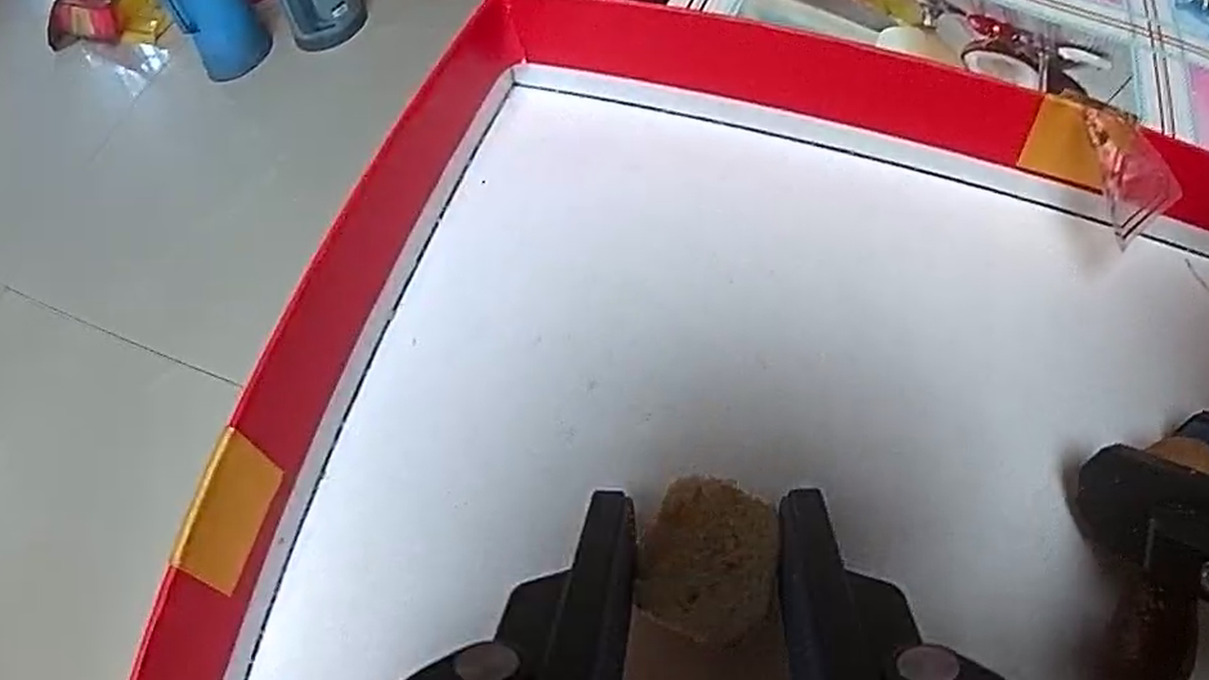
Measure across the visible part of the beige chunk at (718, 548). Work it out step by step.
Actual span ≈ 2.4 cm
Opposite edges: (679, 632), (745, 491)
Apparent span = √((745 - 679)² + (632 - 491)²) = 156 px
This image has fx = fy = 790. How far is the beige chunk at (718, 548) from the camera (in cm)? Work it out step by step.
Depth = focal length × actual span / apparent span = 790 × 2.4 / 156 = 12.2 cm
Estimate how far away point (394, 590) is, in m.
0.13
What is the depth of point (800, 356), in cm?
15.4
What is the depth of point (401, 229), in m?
0.15
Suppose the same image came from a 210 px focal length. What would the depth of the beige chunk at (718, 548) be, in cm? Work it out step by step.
Depth = focal length × actual span / apparent span = 210 × 2.4 / 156 = 3.2 cm
